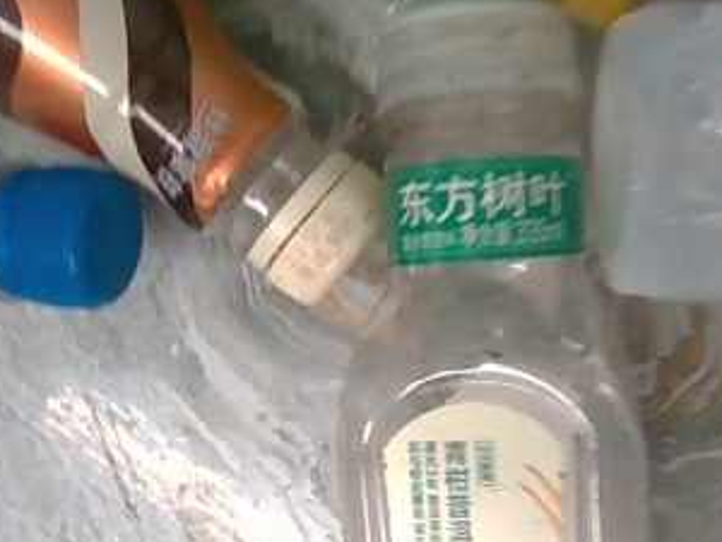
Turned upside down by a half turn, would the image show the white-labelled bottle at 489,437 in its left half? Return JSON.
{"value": "yes"}
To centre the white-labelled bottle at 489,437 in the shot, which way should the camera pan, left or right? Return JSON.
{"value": "right"}
